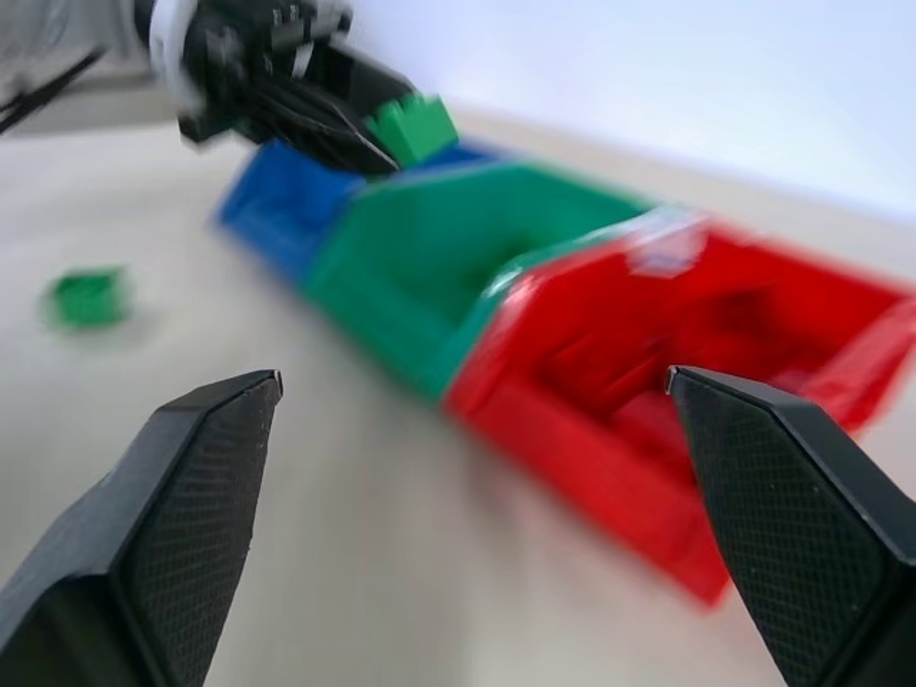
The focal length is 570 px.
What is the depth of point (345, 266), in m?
0.29
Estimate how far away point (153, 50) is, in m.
0.23
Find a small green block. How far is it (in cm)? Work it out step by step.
Position in the image: (88, 299)
Edges: (86, 272), (90, 327)
Size in pixels = √((90 - 86)² + (327 - 272)²) = 55 px
Actual size ≈ 3.1 cm
Distance from the camera = focal length · actual size / size in pixels = 570 · 3.1 / 55 = 32.1 cm
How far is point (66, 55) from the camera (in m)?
0.26
